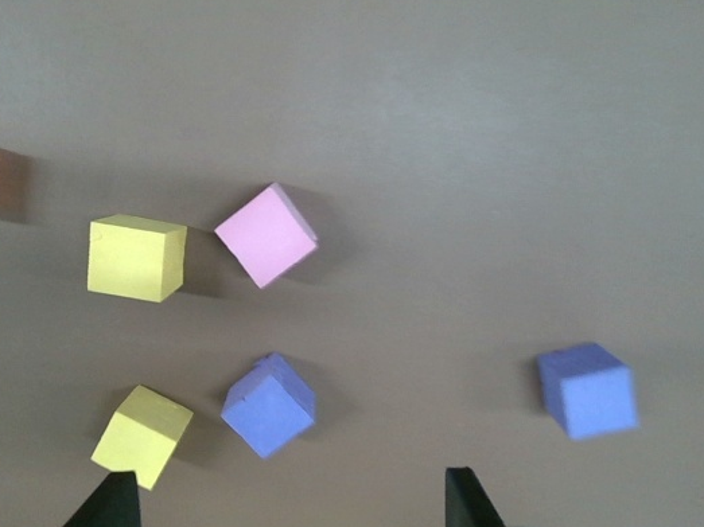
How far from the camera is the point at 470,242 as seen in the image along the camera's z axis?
1.590ft

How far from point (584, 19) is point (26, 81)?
1.575ft

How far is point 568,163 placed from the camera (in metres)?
0.471

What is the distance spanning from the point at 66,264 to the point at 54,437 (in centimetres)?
19.0

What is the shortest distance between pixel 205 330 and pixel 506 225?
301mm

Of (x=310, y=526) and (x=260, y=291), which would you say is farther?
(x=310, y=526)

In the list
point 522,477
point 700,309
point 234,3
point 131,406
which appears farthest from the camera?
point 522,477

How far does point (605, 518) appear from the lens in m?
0.549

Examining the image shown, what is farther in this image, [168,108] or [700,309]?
[700,309]

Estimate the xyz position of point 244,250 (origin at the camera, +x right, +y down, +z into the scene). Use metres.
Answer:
(-0.088, -0.010, 0.422)

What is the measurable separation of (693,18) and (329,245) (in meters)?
0.357

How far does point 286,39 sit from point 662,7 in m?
0.312

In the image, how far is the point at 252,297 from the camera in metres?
0.494

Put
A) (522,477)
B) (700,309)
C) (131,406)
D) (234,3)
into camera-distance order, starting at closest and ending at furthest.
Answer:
1. (234,3)
2. (131,406)
3. (700,309)
4. (522,477)

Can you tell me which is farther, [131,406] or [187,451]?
[187,451]

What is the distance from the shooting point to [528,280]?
493 mm

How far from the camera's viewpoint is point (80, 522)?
0.371ft

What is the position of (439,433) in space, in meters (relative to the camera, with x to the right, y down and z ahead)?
(0.089, 0.173, 0.526)

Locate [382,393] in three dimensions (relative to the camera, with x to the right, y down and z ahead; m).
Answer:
(0.031, 0.130, 0.516)

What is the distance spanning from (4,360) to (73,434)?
0.102 metres

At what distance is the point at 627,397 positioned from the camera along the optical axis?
0.456 meters

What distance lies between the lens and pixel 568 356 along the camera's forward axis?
19.43 inches

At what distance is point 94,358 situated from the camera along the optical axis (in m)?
0.504
